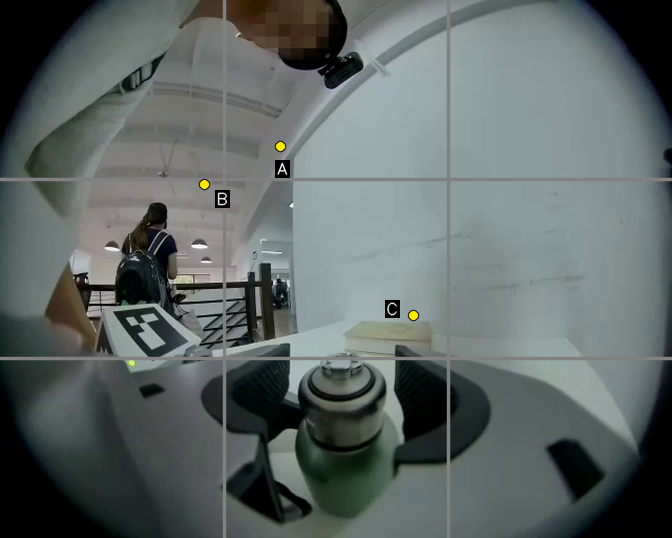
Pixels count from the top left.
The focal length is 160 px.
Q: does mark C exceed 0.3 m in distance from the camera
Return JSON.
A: {"answer": true}
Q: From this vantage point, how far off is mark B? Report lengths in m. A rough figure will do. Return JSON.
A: {"answer_m": 2.85}
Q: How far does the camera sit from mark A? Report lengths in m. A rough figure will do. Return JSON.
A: {"answer_m": 1.45}
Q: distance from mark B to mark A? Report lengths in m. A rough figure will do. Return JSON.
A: {"answer_m": 3.01}
